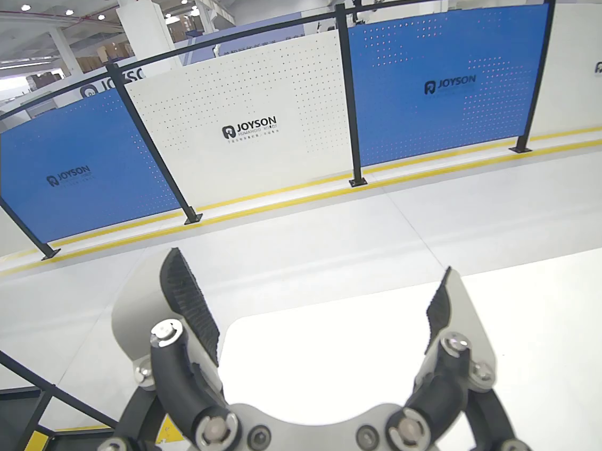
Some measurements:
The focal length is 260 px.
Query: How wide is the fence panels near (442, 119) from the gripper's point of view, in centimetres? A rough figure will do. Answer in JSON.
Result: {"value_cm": 91}
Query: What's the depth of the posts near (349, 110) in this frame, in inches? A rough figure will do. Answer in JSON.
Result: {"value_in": 71}
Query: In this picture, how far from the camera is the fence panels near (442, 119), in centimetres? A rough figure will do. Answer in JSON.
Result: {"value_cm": 191}
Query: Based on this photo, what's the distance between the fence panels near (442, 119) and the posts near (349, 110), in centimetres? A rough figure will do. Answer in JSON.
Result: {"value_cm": 74}
